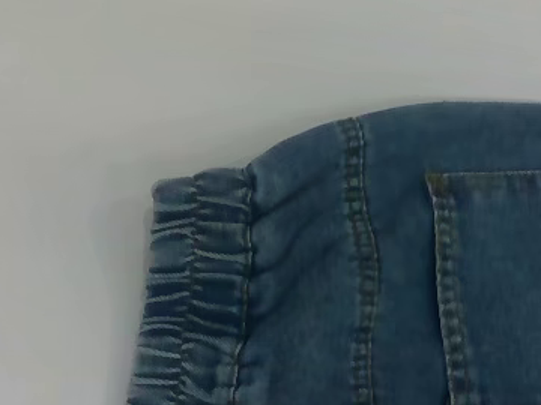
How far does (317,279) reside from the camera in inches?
15.11

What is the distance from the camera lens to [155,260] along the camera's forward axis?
0.37 meters

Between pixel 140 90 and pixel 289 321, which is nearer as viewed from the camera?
pixel 289 321

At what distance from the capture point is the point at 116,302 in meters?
0.39

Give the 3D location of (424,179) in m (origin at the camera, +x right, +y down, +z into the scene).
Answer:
(0.070, -0.011, 0.416)

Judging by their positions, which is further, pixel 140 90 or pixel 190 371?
pixel 140 90

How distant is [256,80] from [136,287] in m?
0.12

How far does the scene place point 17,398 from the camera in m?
0.37

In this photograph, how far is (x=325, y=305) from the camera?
0.38 meters

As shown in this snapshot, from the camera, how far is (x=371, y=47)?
0.47m

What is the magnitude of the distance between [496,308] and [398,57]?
141mm

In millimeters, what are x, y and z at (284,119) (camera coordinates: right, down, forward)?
(7, -39, 440)

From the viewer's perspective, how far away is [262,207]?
1.269 ft

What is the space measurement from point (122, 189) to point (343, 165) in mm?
97

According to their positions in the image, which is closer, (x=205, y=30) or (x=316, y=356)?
(x=316, y=356)

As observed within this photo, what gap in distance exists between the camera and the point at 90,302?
388 mm

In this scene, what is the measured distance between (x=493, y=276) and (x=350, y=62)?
5.14 inches

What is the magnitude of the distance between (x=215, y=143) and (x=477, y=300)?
5.47 inches

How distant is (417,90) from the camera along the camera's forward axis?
45.8 centimetres

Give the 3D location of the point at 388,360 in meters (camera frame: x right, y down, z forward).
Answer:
(0.049, 0.066, 0.376)

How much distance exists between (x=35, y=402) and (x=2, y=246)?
6.8 cm
